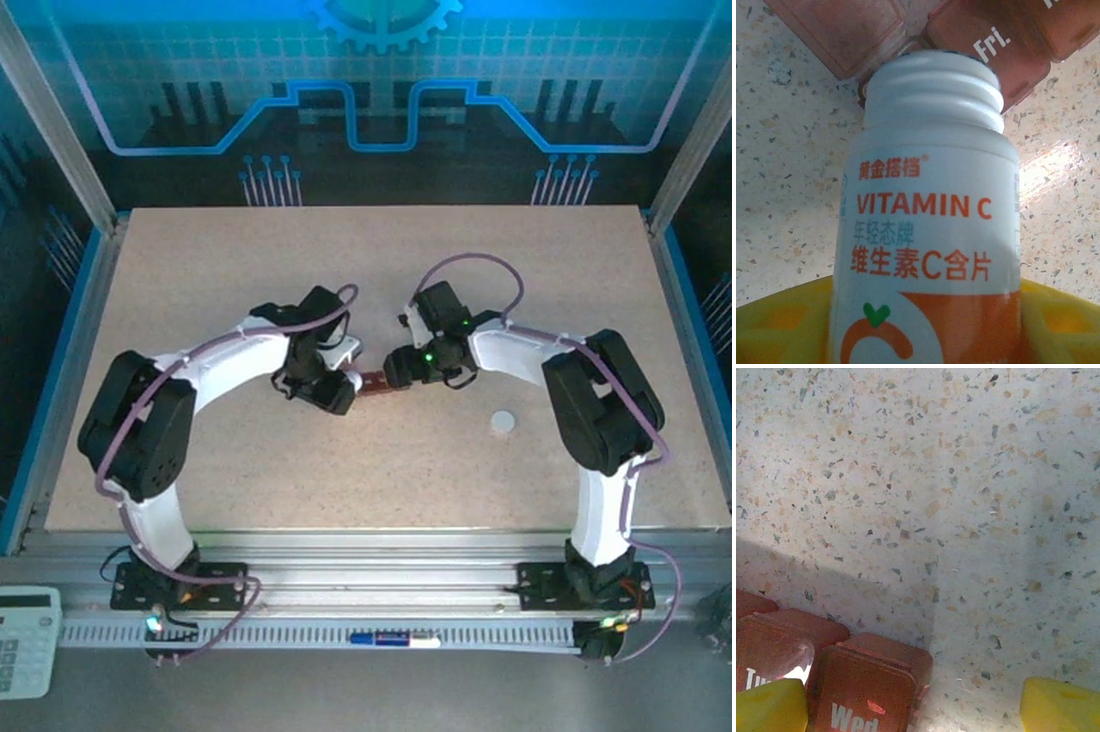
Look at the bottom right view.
How far do I shift left or right to line up with the containers at (858, 709)? Answer: Left by 1.4 cm
